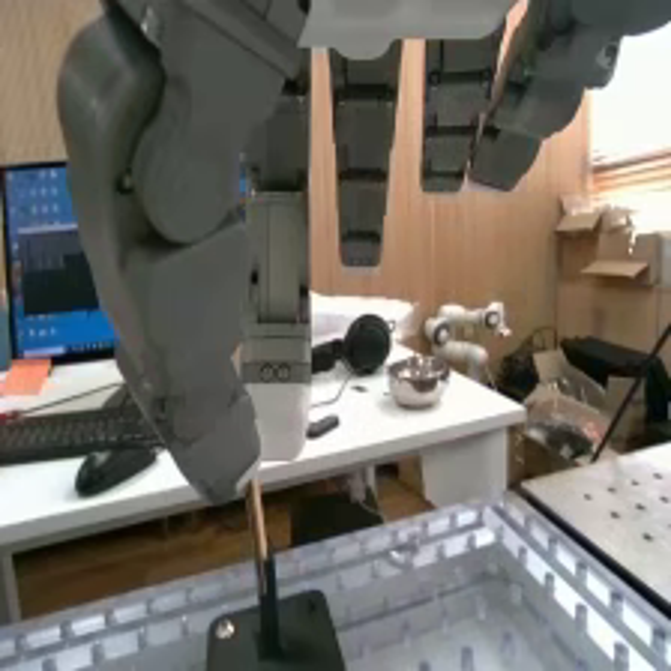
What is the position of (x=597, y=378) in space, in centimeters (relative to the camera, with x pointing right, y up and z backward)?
(135.7, -17.9, -214.6)

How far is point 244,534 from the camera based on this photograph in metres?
1.787

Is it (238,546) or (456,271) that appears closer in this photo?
(238,546)

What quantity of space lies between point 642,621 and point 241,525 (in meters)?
1.817

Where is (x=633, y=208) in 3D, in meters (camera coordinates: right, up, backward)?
(1.925, 0.622, -2.668)

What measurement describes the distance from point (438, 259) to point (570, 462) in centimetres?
132.7

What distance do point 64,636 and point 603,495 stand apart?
40.0 cm

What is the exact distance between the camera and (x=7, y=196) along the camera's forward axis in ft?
2.760

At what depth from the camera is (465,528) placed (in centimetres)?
31.4

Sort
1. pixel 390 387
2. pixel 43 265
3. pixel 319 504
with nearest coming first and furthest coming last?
pixel 390 387, pixel 43 265, pixel 319 504

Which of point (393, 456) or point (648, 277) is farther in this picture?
point (648, 277)

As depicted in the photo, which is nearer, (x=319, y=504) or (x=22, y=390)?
(x=22, y=390)

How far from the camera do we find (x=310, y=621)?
23.5 cm

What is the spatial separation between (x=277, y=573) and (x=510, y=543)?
168 mm

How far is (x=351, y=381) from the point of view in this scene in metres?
0.894

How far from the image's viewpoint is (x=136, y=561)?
1.693 m

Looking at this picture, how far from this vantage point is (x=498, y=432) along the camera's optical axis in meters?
0.684

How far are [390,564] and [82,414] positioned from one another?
2.397 feet

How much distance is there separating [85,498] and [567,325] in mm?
3197

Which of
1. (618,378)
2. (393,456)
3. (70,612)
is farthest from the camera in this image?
(618,378)

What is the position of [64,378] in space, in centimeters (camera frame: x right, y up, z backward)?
(-75.6, -9.3, -111.7)

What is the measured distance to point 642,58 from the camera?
8.904 feet

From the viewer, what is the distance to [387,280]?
257.6 centimetres
